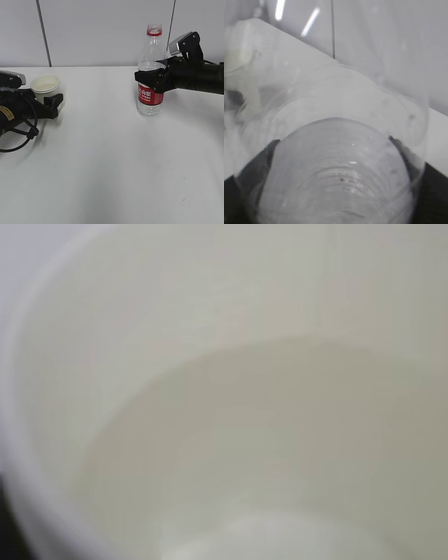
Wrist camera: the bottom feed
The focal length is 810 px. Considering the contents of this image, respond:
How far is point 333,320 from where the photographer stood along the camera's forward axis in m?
0.12

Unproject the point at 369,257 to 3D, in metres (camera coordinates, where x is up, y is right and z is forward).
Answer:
(0.019, 0.021, 0.115)

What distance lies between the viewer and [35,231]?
10.38 inches

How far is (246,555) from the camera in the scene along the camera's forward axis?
15.6cm

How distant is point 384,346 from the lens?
0.406 feet

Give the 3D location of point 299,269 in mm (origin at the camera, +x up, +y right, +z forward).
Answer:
(18, 11, 117)

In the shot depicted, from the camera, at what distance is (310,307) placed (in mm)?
121

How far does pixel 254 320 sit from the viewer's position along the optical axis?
0.398ft

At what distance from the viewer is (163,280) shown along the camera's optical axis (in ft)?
0.36

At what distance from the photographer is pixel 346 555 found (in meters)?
0.15

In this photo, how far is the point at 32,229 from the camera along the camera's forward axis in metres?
0.27
